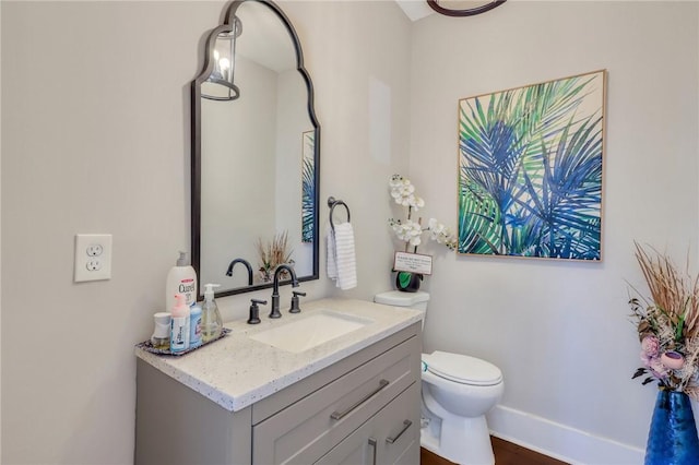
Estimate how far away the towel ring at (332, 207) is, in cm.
169.3
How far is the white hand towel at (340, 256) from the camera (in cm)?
164.5
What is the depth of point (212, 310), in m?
1.03
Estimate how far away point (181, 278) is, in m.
0.99
